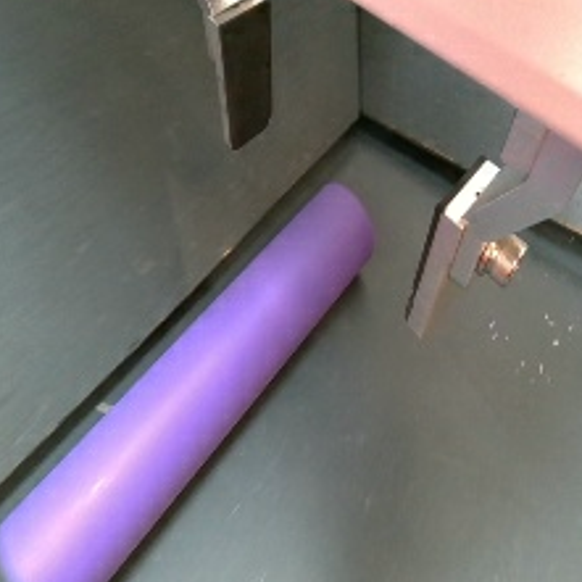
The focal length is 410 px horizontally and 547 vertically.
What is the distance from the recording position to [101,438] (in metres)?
0.132

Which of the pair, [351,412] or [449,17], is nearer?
[449,17]

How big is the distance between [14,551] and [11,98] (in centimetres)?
12.0

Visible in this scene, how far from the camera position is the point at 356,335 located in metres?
0.178

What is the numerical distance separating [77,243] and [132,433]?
0.224ft

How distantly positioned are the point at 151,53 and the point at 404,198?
133 mm

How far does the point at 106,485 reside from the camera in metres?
0.126

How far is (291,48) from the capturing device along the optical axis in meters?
0.217

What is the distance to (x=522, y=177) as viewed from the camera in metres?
0.097

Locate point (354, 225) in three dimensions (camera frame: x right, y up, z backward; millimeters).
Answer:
(26, 21, -171)

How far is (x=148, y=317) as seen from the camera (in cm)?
17.8

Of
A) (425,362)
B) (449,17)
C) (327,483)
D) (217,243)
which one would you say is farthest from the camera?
(217,243)

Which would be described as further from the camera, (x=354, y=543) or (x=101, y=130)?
(x=101, y=130)

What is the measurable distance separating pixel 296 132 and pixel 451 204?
4.71 inches

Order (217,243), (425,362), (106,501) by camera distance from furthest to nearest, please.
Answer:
(217,243), (425,362), (106,501)

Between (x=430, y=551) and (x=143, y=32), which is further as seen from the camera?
(x=143, y=32)

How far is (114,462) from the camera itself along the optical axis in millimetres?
128

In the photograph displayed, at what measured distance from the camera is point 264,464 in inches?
6.09

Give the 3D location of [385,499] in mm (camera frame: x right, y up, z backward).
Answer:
(34, -55, -145)

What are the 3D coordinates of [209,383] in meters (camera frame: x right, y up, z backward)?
(-0.028, -0.024, -0.141)

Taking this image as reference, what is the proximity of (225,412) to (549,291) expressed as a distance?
0.146 m

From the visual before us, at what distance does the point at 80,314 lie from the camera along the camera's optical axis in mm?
166

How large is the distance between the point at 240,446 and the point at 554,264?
0.505ft
